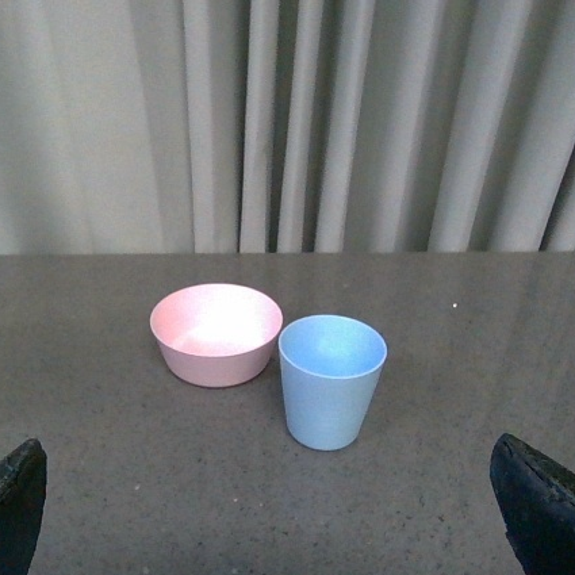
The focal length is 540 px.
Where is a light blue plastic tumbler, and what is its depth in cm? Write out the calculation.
Pixel: (332, 355)
Edges: (332, 315), (332, 449)
Size in the image = 449 - 315 = 134 px
Physical size: about 10.3 cm
Distance from the camera = focal length * physical size / size in the image = 540 * 10.3 / 134 = 41.5 cm
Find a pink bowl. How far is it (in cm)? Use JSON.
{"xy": [214, 330], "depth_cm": 54.1}
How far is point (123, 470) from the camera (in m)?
0.401
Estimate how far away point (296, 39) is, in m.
0.547
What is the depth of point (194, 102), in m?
0.590
